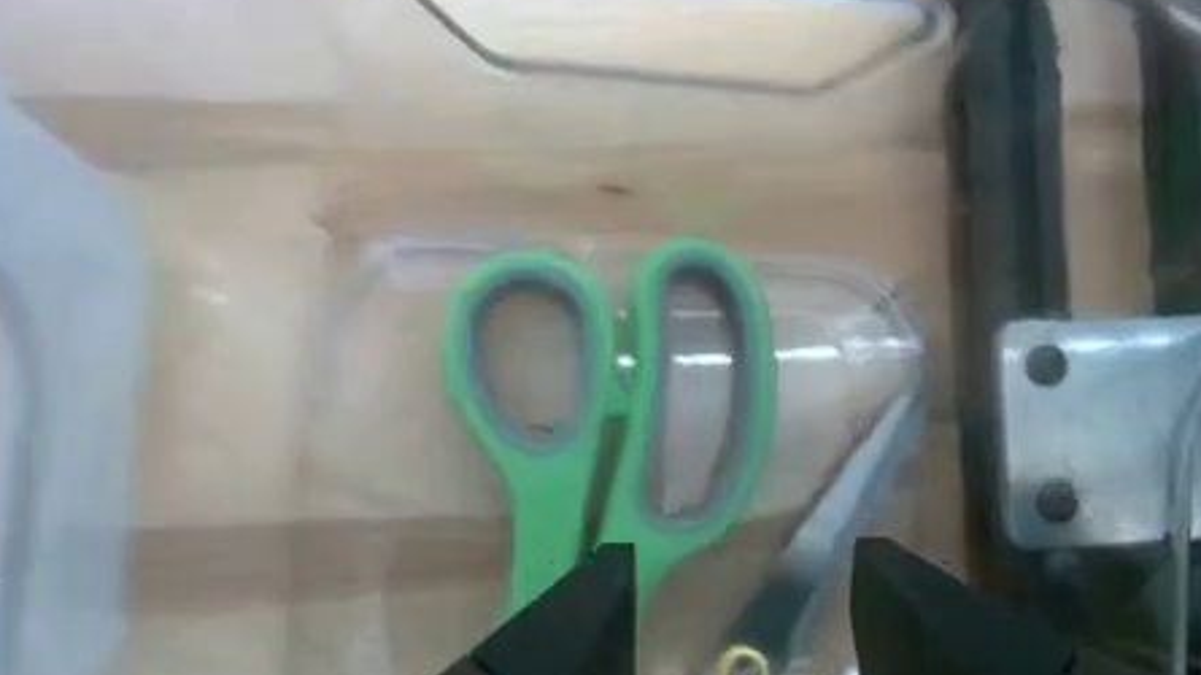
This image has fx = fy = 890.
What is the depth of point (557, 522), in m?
0.207
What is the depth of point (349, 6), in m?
0.215
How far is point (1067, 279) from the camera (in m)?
0.214
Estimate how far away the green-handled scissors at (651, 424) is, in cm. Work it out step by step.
Real size: about 7.1 cm
Edge pixels: (477, 436), (773, 416)
Apparent size = sqrt((773 - 477)^2 + (436 - 416)^2) = 297 px
Distance from the camera = focal length * real size / apparent size = 890 * 7.1 / 297 = 21.3 cm
